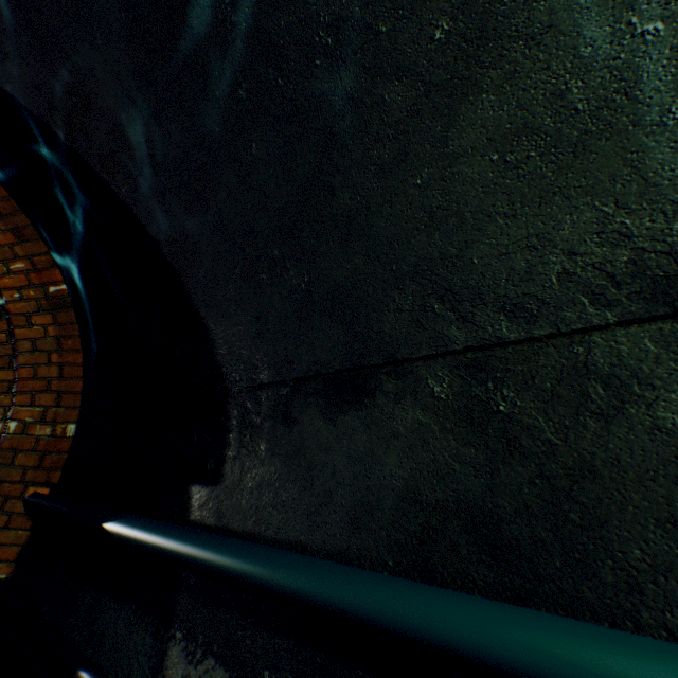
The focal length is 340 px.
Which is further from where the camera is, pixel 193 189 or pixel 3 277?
pixel 3 277

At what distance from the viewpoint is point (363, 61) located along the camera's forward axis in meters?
1.13

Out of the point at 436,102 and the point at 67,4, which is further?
the point at 67,4

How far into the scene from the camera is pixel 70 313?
110 inches

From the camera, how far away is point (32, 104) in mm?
2006

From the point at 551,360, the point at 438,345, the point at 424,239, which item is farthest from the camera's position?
the point at 424,239

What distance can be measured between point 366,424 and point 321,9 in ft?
4.60

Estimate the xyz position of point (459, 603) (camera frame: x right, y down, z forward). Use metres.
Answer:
(0.24, 0.53, 0.68)

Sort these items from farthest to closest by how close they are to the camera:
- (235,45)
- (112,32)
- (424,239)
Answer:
(112,32) > (235,45) > (424,239)

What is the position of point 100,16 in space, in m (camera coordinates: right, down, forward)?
(-1.09, -1.48, 1.55)

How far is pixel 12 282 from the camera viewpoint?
255 centimetres

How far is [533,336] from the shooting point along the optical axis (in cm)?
85

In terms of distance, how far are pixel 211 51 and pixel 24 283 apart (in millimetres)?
2353

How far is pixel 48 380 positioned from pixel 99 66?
2.17 metres

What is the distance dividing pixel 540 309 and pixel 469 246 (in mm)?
267

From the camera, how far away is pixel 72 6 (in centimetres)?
157

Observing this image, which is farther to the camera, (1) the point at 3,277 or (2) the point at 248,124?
(1) the point at 3,277

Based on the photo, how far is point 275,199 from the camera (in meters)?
1.44

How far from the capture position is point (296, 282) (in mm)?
1388

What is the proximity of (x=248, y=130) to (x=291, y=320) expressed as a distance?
2.74ft

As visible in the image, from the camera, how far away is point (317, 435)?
1180 mm

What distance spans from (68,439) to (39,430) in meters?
0.19

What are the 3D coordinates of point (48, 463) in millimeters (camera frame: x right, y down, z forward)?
(-2145, 918, 2500)
